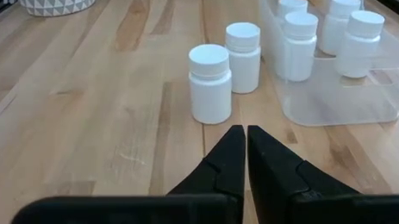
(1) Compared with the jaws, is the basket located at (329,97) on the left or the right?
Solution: right
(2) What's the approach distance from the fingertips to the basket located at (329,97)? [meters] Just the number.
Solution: 0.138
